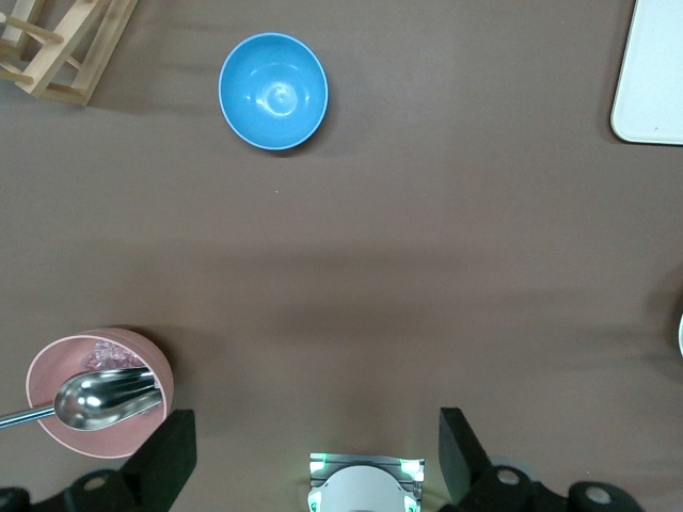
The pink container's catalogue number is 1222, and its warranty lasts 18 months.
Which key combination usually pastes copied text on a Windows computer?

Ctrl+V

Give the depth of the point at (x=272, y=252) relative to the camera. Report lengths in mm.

603 millimeters

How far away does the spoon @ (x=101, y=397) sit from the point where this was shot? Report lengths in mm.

601 millimeters

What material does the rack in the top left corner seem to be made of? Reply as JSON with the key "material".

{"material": "wood"}

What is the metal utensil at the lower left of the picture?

A scoop or large spoon

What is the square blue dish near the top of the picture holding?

Nothing; it's round, not square, and empty.

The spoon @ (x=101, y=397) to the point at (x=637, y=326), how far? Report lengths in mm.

801 millimeters

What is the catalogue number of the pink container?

The pink container's catalogue number is 1222.

